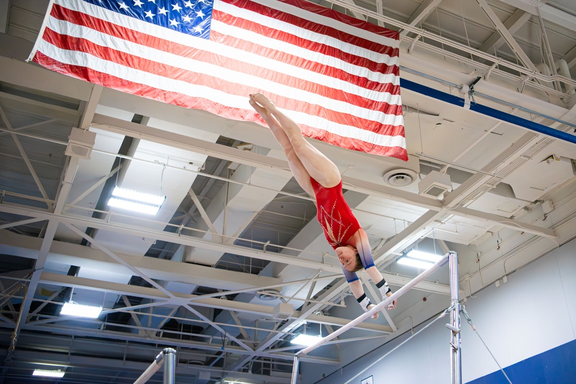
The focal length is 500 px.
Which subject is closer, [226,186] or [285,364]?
[226,186]

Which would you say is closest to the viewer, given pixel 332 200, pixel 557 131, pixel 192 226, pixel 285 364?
pixel 332 200

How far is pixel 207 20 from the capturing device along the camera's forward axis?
6.86 m

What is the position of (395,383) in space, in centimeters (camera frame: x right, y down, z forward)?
(311, 555, 1451)

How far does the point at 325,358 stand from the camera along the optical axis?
59.7ft

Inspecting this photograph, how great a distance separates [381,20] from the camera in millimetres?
7984

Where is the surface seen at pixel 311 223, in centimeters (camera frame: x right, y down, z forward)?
(61, 83, 1300)

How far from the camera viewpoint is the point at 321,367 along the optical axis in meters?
19.0

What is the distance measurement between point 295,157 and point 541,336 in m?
7.81

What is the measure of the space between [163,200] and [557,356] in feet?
27.9

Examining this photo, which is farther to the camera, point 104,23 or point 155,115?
point 155,115

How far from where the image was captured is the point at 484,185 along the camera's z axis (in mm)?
10227

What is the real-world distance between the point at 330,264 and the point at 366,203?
1.96 m

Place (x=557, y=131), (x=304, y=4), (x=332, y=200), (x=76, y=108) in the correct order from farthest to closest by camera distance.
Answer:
(x=76, y=108), (x=557, y=131), (x=304, y=4), (x=332, y=200)

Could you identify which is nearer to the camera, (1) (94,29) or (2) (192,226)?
(1) (94,29)

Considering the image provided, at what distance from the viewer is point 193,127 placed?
29.6 ft

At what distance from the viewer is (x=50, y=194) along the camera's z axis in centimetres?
1333

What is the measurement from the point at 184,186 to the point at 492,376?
8.00 meters

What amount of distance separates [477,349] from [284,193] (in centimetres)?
610

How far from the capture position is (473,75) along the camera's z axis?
8.70 meters

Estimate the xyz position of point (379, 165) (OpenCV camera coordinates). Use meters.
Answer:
(1.86, -0.54, 10.19)

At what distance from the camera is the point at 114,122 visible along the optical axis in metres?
8.53

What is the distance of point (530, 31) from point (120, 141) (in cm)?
805
